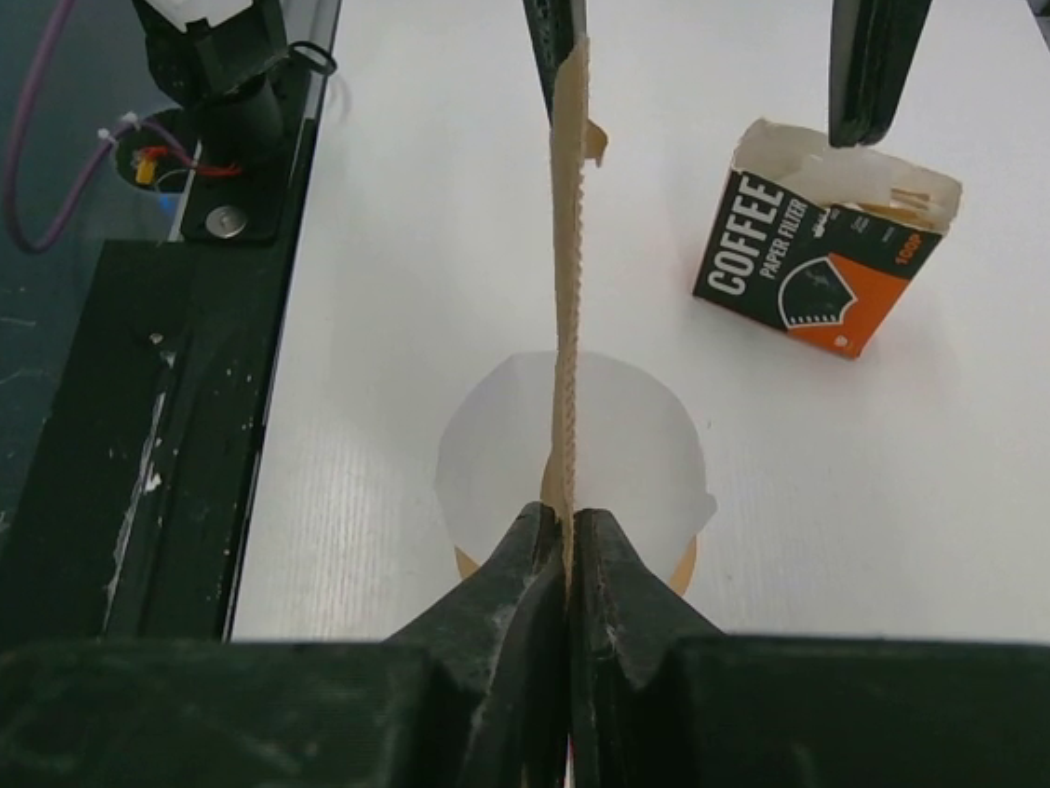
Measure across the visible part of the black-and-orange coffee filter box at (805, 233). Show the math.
Physical size ≈ 12.9 cm
Endpoints: (721, 204), (914, 272)
Apparent size = √((914 - 721)² + (272 - 204)²) = 205 px
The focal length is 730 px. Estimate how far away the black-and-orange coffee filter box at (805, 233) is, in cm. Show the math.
Distance = focal length × physical size / apparent size = 730 × 12.9 / 205 = 45.9 cm
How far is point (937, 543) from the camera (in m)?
0.487
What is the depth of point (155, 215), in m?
0.554
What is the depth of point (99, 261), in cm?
53.1
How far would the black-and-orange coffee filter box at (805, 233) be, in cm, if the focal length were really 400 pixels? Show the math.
Distance = focal length × physical size / apparent size = 400 × 12.9 / 205 = 25.2 cm
